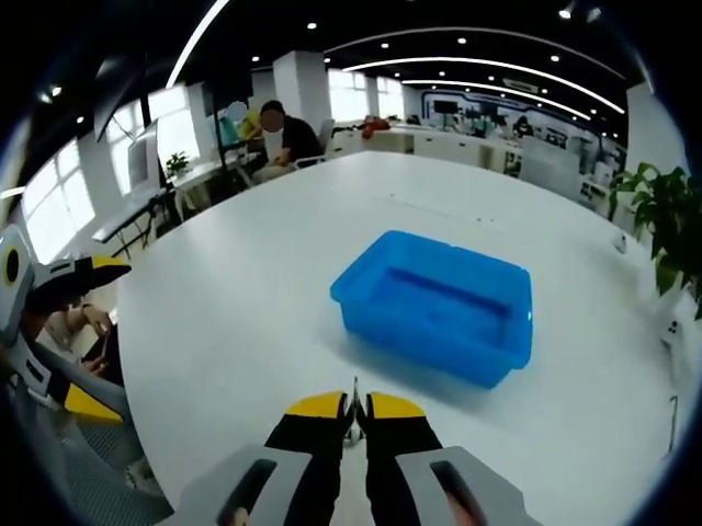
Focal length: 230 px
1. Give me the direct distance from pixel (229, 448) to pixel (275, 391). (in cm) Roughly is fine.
About 7 centimetres, straight-line.
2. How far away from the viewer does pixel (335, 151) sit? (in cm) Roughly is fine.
Roughly 308 centimetres.
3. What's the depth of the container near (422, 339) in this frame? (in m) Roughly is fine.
0.17 metres, roughly.
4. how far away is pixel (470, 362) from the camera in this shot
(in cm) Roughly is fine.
Roughly 15 centimetres from the viewpoint.
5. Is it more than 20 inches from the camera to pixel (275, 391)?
No
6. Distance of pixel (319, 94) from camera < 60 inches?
No
